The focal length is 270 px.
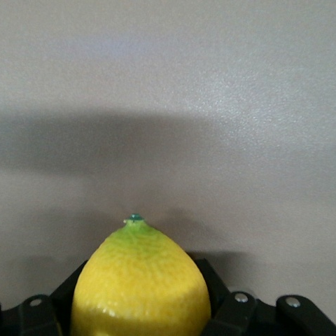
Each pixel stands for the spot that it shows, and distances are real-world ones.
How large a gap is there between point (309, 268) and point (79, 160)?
0.457 feet

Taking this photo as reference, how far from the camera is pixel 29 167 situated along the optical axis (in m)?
0.143

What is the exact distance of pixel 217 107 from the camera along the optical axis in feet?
0.452

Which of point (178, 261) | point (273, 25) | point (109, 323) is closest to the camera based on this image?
point (109, 323)

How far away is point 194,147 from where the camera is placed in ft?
0.463

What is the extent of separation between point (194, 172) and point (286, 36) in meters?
0.080

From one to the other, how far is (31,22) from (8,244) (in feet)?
0.389

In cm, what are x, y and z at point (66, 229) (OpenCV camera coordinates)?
(-5.6, 3.4, 14.8)

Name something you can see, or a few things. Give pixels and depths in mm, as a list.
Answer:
- lemon (141, 283): 97 mm

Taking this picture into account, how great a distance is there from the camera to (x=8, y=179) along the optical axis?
0.144 metres

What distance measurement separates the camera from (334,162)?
0.141 meters

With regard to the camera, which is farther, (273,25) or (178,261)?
(273,25)

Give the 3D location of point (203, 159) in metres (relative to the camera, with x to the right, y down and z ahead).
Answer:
(0.019, -0.005, 0.142)

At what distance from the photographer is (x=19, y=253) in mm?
151

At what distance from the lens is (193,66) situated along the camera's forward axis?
0.135 meters

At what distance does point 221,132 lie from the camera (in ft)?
0.458

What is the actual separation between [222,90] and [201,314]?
102 mm

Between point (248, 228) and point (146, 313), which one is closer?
point (146, 313)
